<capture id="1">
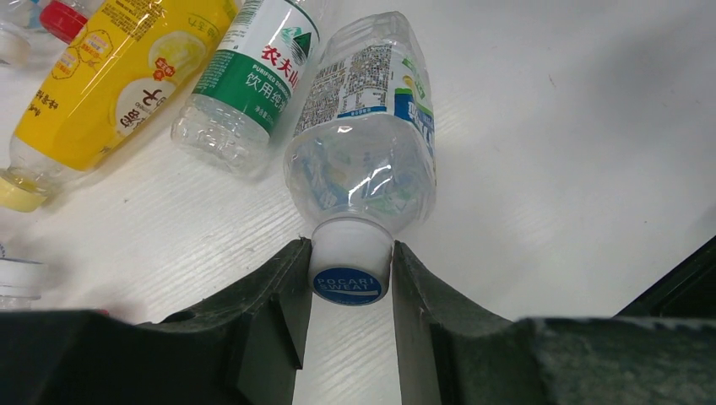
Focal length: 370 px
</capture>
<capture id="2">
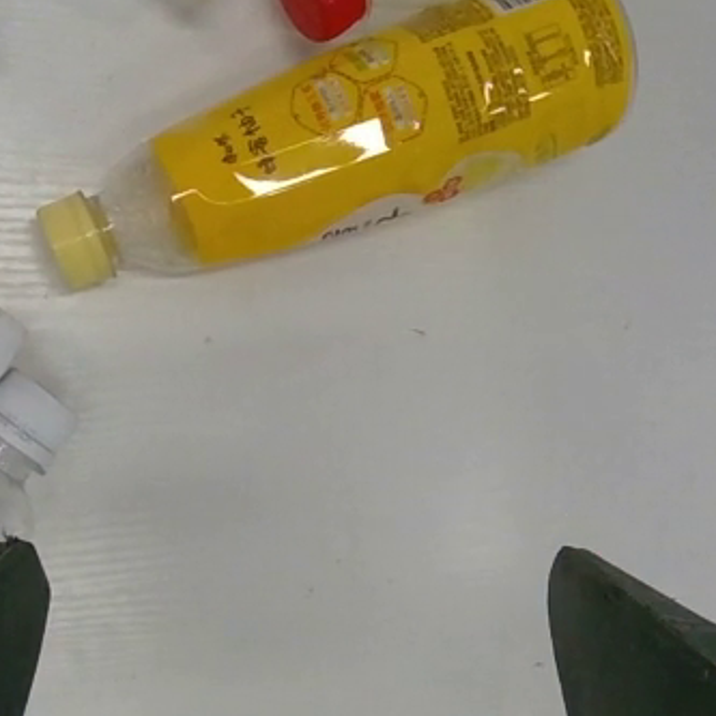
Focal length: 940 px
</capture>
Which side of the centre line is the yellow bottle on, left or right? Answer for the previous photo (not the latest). Left.
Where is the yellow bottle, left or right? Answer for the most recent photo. Right.
